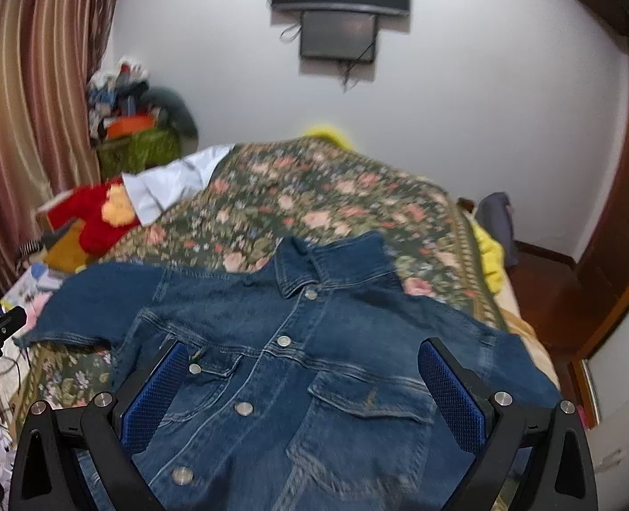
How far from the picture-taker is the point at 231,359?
312 millimetres

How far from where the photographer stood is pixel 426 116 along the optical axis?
4.239ft

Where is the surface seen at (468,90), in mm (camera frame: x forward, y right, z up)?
(1129, 866, 911)

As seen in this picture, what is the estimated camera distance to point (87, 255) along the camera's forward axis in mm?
545

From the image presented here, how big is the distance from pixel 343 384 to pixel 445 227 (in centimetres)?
45.7

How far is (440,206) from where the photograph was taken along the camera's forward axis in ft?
2.135

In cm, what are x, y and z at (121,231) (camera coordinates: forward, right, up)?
(55.1, -47.5, 6.2)

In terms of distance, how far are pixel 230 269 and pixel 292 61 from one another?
135.1cm

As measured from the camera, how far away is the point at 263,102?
142.5 centimetres

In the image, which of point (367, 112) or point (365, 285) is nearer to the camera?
point (365, 285)

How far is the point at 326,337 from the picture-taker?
1.073ft

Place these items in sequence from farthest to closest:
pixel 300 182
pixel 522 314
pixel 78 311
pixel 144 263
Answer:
pixel 522 314 → pixel 300 182 → pixel 144 263 → pixel 78 311

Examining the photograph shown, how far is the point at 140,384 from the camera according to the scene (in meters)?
0.069

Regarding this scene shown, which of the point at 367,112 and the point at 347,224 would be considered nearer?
the point at 347,224

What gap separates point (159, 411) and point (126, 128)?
164.0 cm

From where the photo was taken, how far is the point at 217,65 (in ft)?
4.272

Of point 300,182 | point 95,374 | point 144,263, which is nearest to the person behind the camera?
point 95,374

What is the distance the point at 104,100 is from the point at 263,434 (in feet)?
6.549

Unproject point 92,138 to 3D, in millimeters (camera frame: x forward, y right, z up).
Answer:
(1181, -1402, 761)

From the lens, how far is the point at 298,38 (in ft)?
3.808

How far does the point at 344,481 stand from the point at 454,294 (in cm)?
32.0

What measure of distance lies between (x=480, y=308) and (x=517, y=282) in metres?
1.373

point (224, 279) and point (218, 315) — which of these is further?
point (224, 279)
